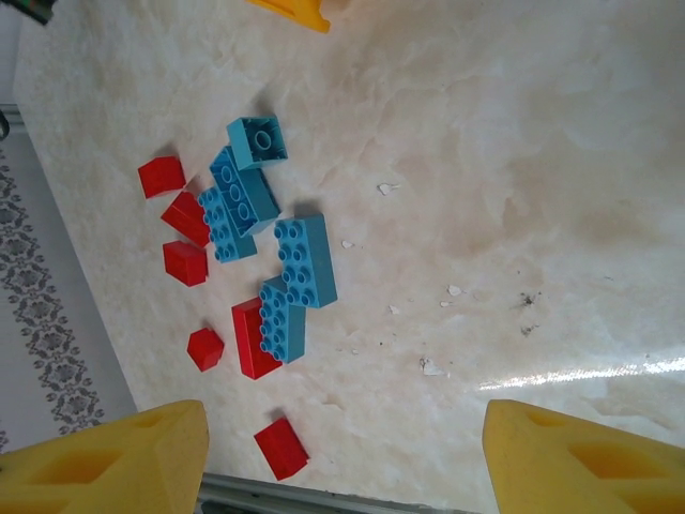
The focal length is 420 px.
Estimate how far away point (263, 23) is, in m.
0.286
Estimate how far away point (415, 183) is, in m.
0.239
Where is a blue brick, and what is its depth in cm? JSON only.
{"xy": [303, 240], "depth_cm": 28.7}
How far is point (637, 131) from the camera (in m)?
0.165
